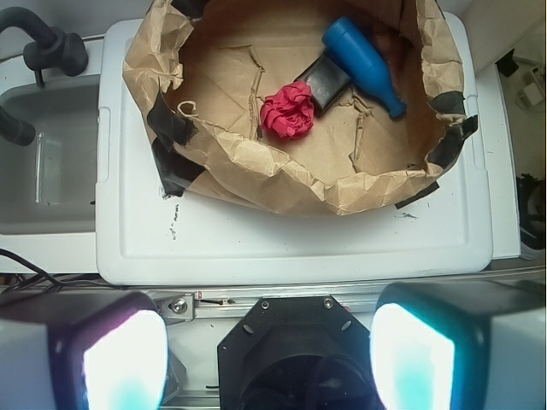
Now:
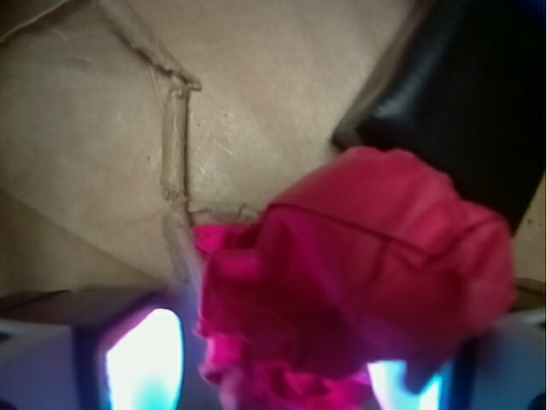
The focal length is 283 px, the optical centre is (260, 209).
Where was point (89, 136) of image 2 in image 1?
[237, 75]
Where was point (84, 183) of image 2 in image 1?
[233, 85]
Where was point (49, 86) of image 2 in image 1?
[231, 62]
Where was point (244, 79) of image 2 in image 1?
[275, 72]
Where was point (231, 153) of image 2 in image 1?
[268, 87]
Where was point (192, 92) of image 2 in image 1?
[263, 72]
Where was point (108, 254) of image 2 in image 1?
[234, 102]
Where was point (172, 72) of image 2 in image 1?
[259, 66]
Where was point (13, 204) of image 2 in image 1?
[214, 85]
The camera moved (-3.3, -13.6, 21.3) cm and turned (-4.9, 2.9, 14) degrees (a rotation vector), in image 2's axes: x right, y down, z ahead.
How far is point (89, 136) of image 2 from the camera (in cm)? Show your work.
In image 1: (237, 75)
Lens distortion: too large to triangulate
Estimated depth: about 6.6 cm
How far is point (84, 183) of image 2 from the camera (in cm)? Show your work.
In image 1: (233, 85)
Lens distortion: small
Without the rotation = (233, 85) rotated by (4.9, -2.9, -14) degrees = (183, 67)
Shift in y = 67 - 183 = -116 px
Pixels from centre = 67 - 209 = -142 px
Depth = (focal length * move down - pixels from centre * move ahead) / shift = (283 * (-13.6) - (-142) * 21.3) / (-116) = (-3848.8 - (-3024.6)) / (-116) = -824.2 / (-116) = 7.1 cm
